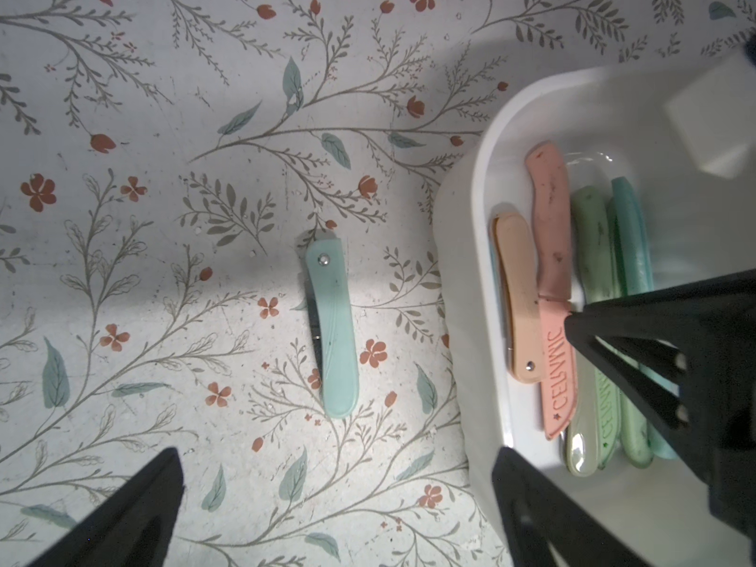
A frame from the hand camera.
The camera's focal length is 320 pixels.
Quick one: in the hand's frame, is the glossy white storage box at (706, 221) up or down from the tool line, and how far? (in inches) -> The gripper should go 1.4 in up.
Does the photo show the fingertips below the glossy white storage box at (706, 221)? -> Yes.
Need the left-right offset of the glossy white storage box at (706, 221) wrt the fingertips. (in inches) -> It comes to 8.2 in to the right.
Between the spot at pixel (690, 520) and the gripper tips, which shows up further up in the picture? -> In the picture, the gripper tips appear further up.
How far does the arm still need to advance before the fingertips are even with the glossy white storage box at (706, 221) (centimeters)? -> Still 11.2 cm.
